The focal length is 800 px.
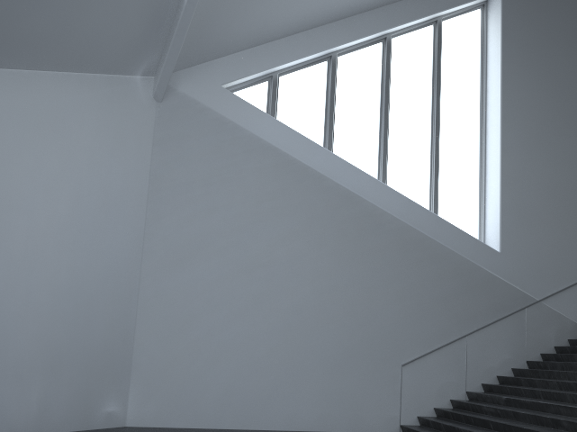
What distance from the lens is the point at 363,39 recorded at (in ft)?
53.3

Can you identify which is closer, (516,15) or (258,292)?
(258,292)

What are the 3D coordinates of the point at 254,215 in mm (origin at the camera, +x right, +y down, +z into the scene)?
(-626, -10, 14557)

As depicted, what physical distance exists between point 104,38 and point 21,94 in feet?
5.71

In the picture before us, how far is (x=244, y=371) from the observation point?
1408 centimetres

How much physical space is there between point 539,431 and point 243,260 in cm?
573

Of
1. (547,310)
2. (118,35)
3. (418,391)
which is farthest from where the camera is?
(547,310)

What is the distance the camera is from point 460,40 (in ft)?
58.8

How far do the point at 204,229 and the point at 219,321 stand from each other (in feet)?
5.40

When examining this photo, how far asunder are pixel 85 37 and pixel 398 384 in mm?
8608

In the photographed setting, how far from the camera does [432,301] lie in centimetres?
1594

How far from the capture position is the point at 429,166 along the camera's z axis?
56.0 feet

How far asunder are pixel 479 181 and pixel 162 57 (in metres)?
7.74

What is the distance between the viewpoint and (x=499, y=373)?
1639 cm

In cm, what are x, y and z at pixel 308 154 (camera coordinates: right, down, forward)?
(38, -118, 1520)

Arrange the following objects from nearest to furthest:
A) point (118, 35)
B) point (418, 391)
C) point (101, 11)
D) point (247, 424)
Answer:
1. point (101, 11)
2. point (118, 35)
3. point (247, 424)
4. point (418, 391)

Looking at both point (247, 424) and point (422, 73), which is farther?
point (422, 73)

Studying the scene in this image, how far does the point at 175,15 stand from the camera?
42.6 feet

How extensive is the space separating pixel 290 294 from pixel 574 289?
682cm

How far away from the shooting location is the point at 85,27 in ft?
37.5

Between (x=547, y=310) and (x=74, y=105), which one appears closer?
(x=74, y=105)

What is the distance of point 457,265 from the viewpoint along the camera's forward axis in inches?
642

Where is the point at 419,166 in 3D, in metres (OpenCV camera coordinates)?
(2.79, -1.06, 17.01)
